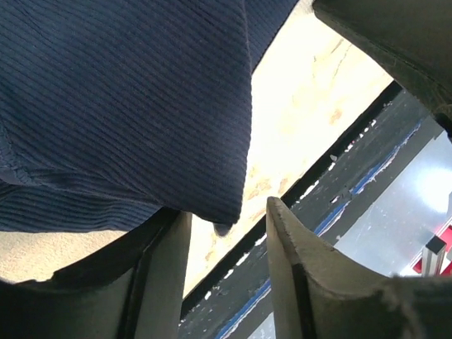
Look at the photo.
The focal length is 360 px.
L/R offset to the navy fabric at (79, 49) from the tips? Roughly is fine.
About 4 cm to the left, I think.
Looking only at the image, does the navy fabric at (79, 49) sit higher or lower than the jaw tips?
The navy fabric at (79, 49) is higher in the image.
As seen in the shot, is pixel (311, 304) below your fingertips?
Yes.
